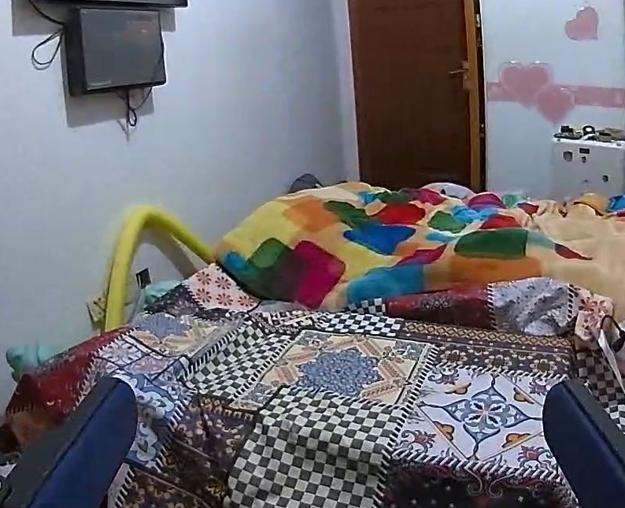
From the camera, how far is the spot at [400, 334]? Depth: 82 centimetres.
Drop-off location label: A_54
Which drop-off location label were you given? A_54
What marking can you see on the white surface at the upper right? It has pink hearts and a pink horizontal band on it.
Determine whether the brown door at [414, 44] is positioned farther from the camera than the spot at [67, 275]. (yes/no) yes
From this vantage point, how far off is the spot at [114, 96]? It's 156 centimetres away.
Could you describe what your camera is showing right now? It shows a bedroom-like room with a patterned cover in front, a rumpled multicoloured blanket behind it, a curved yellow tube on the left and a brown door at the back.
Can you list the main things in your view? I can see a patchwork-patterned cover, a colourful blanket, a curved yellow tube, a wooden door, a dark box on the wall and a white unit with small items on top.
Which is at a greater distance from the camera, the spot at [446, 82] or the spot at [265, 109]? The spot at [446, 82] is the farther one.
